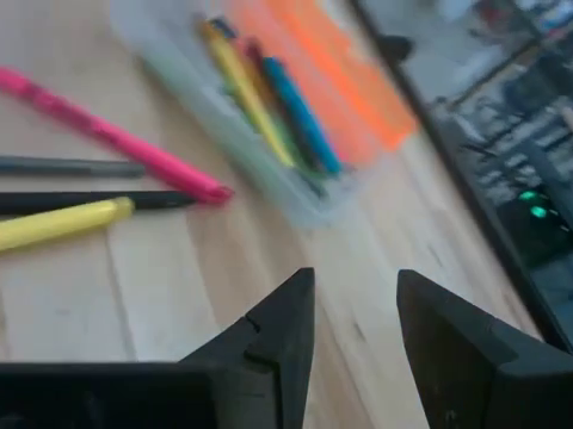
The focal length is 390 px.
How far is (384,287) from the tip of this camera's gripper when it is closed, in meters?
0.22

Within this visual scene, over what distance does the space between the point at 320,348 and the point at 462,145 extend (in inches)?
137.34

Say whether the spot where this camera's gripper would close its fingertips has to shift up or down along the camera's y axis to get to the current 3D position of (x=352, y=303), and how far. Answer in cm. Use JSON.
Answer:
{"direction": "down", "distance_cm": 4.6}

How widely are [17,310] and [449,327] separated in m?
0.17

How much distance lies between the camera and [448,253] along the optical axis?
407 millimetres

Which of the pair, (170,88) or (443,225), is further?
(443,225)

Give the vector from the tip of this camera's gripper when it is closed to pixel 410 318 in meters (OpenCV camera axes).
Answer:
(0.009, 0.006, -0.016)

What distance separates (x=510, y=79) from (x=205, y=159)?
11.663ft

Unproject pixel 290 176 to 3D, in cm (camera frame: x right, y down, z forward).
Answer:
(0.3, -2.5, 26.0)

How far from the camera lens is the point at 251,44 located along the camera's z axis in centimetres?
34.9

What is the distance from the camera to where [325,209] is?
10.65 inches

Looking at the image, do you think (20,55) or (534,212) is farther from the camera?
(534,212)

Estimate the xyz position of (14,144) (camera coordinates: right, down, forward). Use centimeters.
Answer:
(-13.2, -3.4, 20.2)

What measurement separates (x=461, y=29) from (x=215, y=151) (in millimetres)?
3950

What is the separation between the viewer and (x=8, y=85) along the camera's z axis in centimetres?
21.3

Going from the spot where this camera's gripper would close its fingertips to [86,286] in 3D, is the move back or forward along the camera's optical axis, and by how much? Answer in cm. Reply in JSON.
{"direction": "forward", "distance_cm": 7.9}

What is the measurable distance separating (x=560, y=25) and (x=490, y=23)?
60.4cm

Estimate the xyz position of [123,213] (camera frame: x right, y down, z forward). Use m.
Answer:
(-0.081, 0.000, 0.202)

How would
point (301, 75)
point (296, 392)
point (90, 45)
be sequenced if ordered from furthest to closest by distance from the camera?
point (301, 75) > point (90, 45) > point (296, 392)

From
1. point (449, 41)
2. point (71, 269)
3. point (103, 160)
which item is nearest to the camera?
point (71, 269)

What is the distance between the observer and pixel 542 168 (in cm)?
278.5

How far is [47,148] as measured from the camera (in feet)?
0.69

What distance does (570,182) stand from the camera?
8.884ft

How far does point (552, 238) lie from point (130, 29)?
2877 mm

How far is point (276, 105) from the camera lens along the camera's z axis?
331 millimetres

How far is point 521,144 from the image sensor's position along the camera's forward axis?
9.622 ft

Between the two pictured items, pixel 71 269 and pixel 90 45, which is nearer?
pixel 71 269
